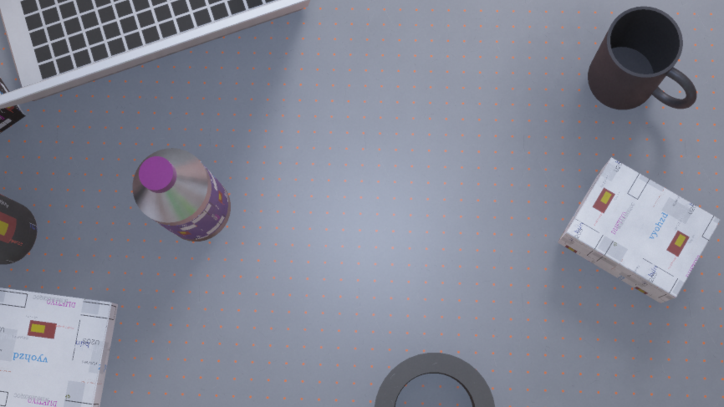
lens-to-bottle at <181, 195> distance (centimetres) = 87.1
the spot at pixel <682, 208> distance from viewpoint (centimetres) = 91.6
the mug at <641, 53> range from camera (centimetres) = 100.4
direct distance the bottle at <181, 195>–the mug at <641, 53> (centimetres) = 48.8
